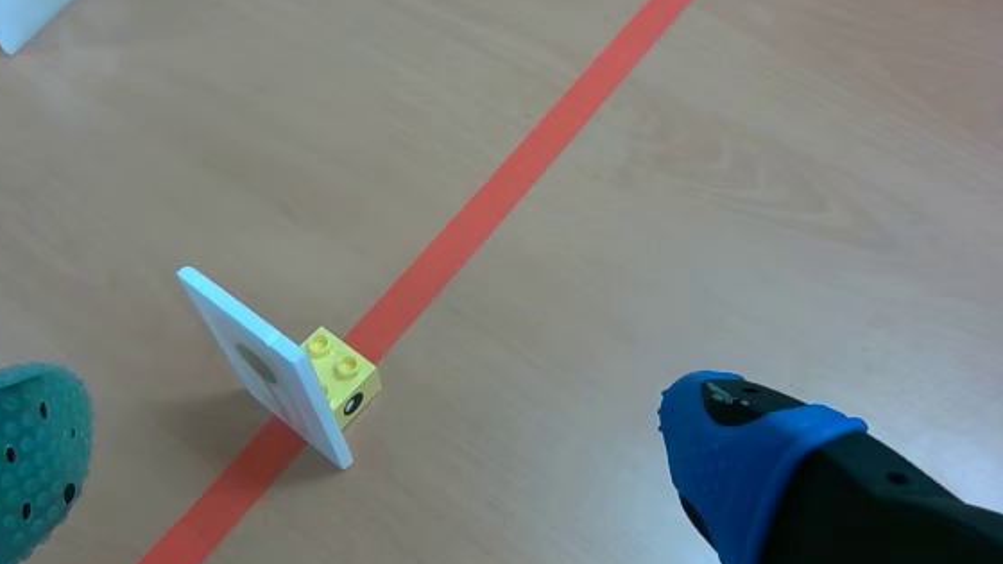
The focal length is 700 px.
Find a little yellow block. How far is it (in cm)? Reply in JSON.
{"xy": [350, 378], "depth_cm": 28.1}
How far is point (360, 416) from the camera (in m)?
0.298
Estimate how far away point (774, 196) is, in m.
0.336
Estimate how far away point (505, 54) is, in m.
0.385
